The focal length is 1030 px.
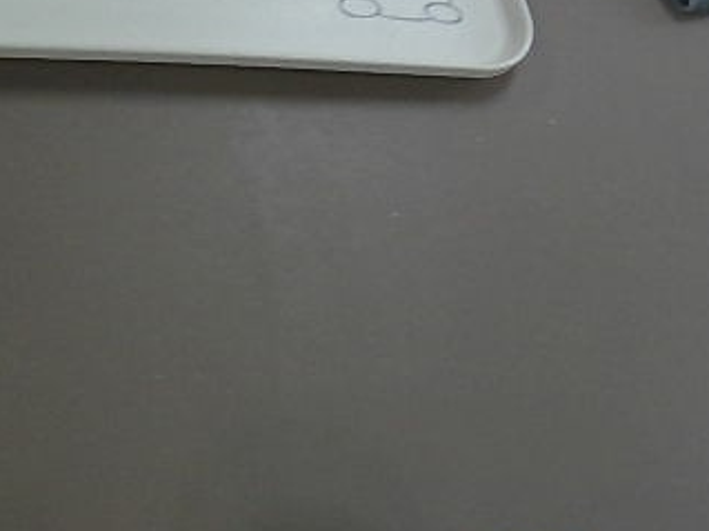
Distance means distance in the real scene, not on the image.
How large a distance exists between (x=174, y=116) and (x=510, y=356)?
0.522ft

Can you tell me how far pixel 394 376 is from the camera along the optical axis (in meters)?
0.380

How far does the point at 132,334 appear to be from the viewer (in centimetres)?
35.9

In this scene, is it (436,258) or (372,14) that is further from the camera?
(372,14)

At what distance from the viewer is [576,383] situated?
40.2 centimetres

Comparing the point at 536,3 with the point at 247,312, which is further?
the point at 536,3

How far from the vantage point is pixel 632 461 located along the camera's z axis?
393mm

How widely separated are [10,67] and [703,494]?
12.14 inches

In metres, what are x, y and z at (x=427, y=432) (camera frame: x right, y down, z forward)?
(0.027, 0.060, 0.374)

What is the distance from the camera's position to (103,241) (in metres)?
0.372

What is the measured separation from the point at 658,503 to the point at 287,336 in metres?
0.155

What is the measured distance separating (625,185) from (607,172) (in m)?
0.010

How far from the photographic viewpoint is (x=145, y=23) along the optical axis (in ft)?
1.374

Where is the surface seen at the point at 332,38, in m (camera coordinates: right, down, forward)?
(-0.009, -0.097, 0.445)

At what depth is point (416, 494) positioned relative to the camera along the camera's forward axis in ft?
1.185

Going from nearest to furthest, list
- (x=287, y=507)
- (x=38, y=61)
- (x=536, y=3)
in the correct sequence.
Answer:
(x=287, y=507), (x=38, y=61), (x=536, y=3)

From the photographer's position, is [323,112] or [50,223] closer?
[50,223]

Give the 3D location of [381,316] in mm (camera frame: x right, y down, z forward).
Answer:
(10, 19, 390)

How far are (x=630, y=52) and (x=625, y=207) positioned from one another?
0.315 feet

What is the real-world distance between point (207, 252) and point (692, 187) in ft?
0.759

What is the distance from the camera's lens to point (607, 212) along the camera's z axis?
1.471 ft

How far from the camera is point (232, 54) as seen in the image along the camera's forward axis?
1.358 feet

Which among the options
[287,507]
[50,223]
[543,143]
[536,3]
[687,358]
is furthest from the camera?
[536,3]
